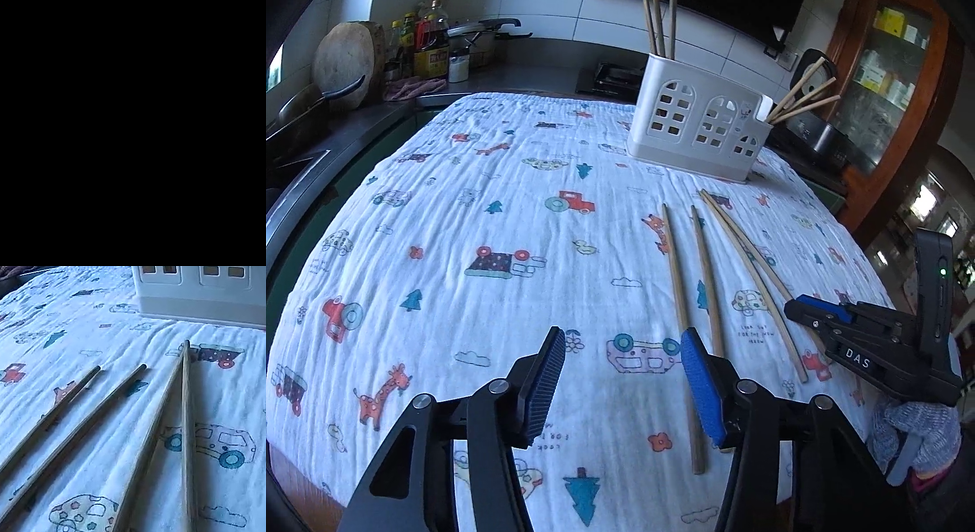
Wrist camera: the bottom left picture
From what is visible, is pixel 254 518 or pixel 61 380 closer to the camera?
pixel 254 518

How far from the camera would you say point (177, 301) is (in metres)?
0.295

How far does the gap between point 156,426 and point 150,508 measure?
5.3 cm

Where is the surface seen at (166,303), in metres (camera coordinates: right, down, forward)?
(0.030, -0.096, 0.303)

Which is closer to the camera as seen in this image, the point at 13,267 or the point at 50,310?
the point at 50,310

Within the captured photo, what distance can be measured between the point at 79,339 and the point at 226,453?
19.6 centimetres

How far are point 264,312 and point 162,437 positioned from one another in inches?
6.56

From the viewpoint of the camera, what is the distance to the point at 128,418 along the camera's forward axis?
0.193m

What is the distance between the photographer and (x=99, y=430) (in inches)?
7.48

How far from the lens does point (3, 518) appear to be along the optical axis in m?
0.146

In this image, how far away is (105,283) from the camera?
0.459 m

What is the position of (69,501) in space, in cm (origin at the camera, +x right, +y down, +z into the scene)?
(-3.3, 5.1, 15.2)

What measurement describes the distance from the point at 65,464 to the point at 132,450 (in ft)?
0.129

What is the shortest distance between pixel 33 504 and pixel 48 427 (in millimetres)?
61

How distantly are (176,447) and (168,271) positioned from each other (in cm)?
18.9

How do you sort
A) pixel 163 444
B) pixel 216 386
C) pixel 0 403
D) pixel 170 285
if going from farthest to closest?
pixel 170 285 > pixel 0 403 > pixel 216 386 > pixel 163 444

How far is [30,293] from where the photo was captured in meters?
0.518

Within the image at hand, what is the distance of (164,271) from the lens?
0.283 metres

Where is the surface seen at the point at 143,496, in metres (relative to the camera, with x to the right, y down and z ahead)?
(0.005, 0.047, 0.146)

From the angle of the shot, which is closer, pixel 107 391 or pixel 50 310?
pixel 107 391

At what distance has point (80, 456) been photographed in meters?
0.176

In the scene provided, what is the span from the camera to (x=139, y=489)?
0.149 meters

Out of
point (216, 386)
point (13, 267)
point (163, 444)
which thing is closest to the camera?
point (163, 444)
